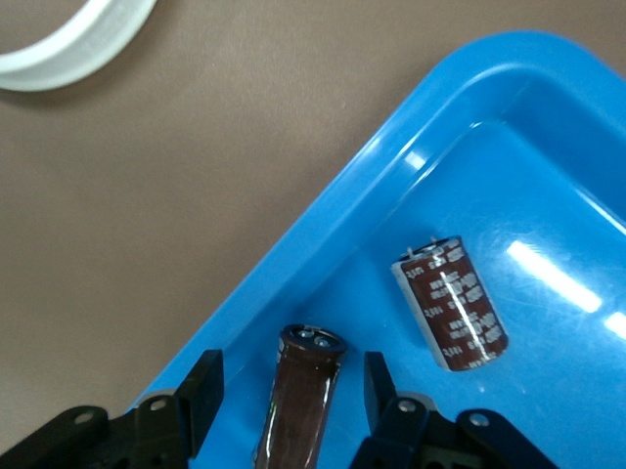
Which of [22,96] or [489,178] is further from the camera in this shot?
[22,96]

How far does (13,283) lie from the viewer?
0.20m

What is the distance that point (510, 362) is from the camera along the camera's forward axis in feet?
0.53

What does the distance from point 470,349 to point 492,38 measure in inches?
4.29

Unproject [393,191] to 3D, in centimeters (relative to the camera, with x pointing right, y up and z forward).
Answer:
(3.2, 2.0, 15.5)

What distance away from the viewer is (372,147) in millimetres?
135

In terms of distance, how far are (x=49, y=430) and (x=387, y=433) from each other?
0.09 metres

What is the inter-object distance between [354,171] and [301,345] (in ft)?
0.23

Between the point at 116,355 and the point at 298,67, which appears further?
the point at 116,355

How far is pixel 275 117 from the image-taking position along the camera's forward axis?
0.571ft

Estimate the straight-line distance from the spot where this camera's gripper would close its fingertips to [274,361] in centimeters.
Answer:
1.7

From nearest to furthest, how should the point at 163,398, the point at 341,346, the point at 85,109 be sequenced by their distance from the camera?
the point at 163,398 < the point at 341,346 < the point at 85,109

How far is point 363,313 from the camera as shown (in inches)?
6.69

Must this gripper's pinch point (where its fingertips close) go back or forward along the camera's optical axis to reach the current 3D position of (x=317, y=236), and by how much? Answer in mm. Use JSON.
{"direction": "back", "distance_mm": 23}

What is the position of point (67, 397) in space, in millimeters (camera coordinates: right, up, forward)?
(-133, -85, 200)

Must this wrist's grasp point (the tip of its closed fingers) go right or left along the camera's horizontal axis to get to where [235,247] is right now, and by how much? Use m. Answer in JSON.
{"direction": "left", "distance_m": 0.028}

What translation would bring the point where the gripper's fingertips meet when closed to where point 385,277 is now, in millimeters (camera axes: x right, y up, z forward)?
(41, 45, 3)

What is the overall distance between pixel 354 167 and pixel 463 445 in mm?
92

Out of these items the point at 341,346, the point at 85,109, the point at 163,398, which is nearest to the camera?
the point at 163,398

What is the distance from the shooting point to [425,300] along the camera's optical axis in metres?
0.14

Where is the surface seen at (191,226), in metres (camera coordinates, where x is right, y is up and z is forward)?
(-0.061, 0.006, 0.184)

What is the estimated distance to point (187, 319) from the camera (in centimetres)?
18.6

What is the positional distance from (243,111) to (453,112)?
0.09m

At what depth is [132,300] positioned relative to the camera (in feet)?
0.63

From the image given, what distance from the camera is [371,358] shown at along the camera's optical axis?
0.15m

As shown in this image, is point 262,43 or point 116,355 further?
point 116,355

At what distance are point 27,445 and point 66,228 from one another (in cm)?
12.9
